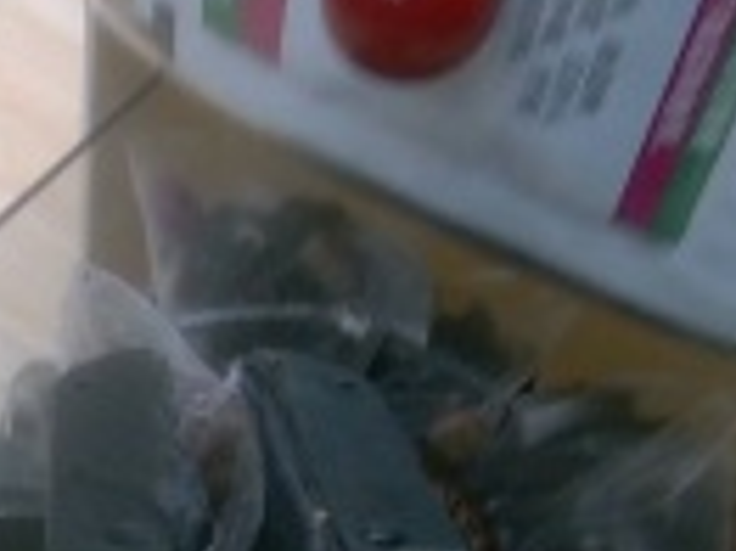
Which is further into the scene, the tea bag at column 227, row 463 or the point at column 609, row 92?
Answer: The point at column 609, row 92
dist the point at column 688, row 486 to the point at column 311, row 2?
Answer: 0.089 meters
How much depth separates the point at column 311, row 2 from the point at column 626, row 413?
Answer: 0.046 meters
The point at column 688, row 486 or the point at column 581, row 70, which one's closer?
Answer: The point at column 581, row 70
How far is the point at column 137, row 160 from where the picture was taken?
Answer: 0.193 meters
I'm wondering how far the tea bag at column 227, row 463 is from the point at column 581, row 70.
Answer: 0.058 meters
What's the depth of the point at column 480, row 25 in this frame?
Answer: 0.127 meters
